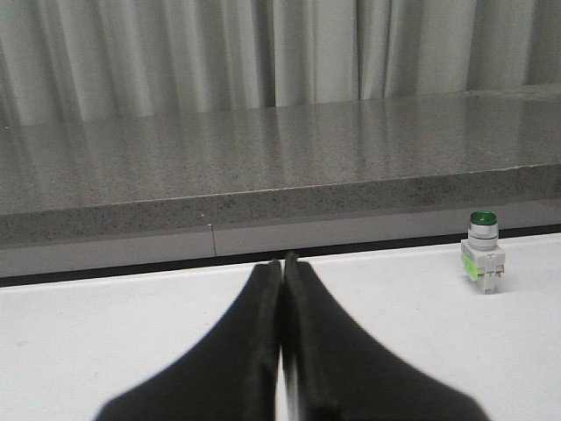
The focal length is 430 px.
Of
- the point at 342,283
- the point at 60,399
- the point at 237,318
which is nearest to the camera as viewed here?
the point at 237,318

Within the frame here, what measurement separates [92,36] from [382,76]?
711 mm

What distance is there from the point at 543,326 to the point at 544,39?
39.52 inches

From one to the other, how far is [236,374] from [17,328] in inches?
19.11

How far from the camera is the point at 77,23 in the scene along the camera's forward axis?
39.52 inches

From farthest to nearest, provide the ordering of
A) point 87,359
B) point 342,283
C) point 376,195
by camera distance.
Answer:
1. point 376,195
2. point 342,283
3. point 87,359

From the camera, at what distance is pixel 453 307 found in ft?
1.409

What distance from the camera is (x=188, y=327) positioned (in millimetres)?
435

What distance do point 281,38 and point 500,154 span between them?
0.636 m

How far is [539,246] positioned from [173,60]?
2.895ft

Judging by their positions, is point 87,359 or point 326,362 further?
point 87,359

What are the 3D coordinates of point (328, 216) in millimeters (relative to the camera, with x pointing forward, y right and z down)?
(536, 59, 31)

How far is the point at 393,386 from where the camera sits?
0.063 meters

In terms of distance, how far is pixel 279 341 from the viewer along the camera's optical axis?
0.096 metres

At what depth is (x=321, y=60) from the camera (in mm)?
1067

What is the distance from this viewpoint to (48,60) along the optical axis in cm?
105.4

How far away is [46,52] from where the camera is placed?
1.046 m

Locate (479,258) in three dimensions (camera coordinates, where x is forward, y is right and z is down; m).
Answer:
(0.430, 0.197, 0.067)

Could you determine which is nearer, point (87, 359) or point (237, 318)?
point (237, 318)

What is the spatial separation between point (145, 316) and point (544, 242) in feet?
1.572

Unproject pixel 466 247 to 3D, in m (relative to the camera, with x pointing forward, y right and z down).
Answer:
(0.448, 0.192, 0.059)

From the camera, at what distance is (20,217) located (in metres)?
0.505

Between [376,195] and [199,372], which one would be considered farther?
[376,195]
